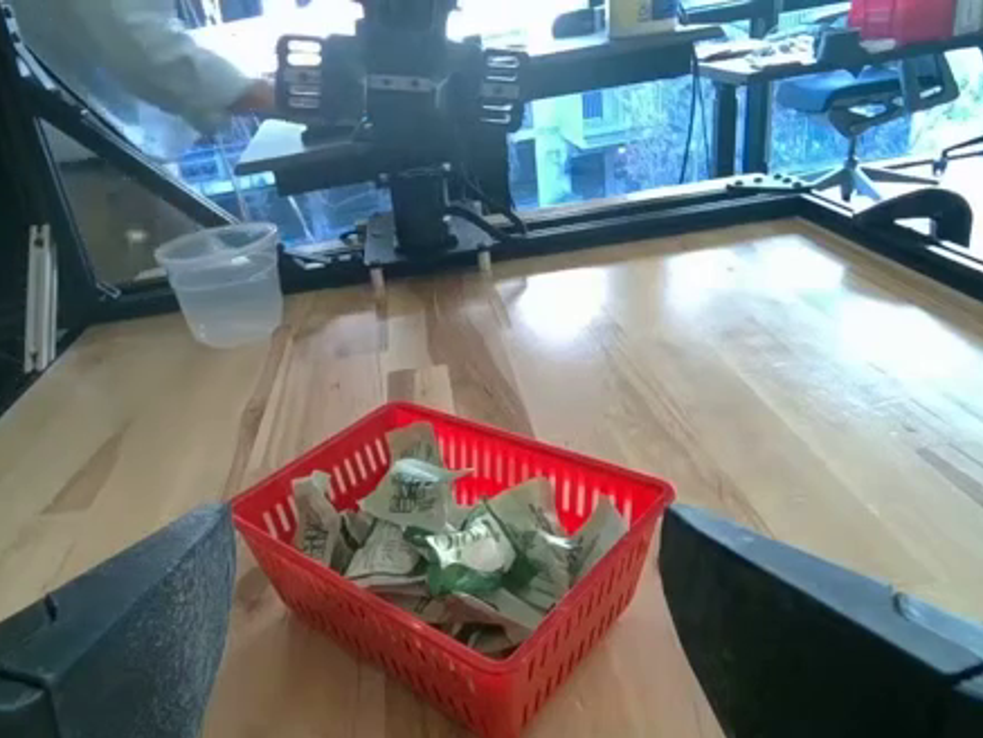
I'm trying to aim at the basket seen at (489, 689) — tell me the sideways and up/down shift.
[a] right: 0.8 in; up: 4.2 in [b] left: 0.8 in; up: 4.2 in [c] left: 0.8 in; down: 4.2 in [d] right: 0.8 in; down: 4.2 in
Answer: d
Approach-axis distance from fingertips to the basket seen at (489, 689), please.
[a] 0.9 in [b] 3.5 in [c] 1.8 in [d] 6.9 in
Answer: b
